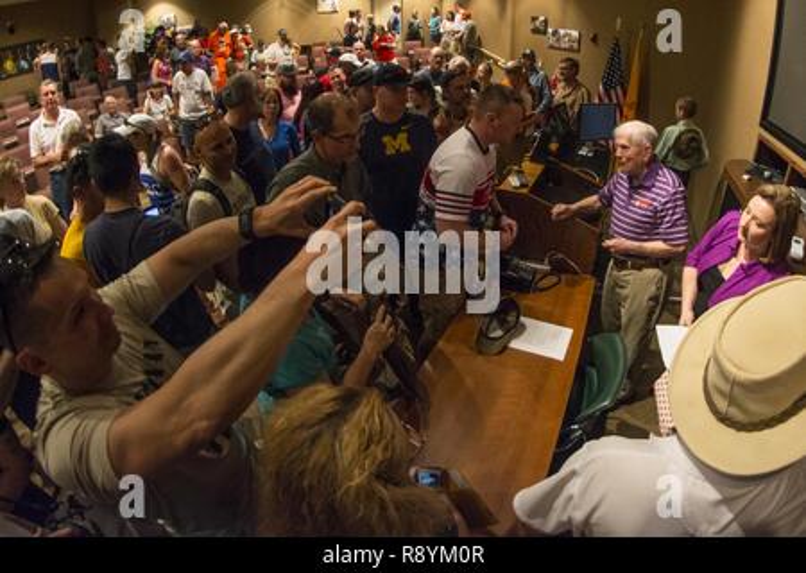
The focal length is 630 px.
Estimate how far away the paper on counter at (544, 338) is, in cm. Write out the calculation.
Edges: (510, 340), (566, 355)
Actual size ≈ 25.2 cm
Size in the image = √((566 − 510)² + (355 − 340)²) = 58 px
Depth = focal length × actual size ÷ size in the image = 630 × 25.2 ÷ 58 = 273.7 cm
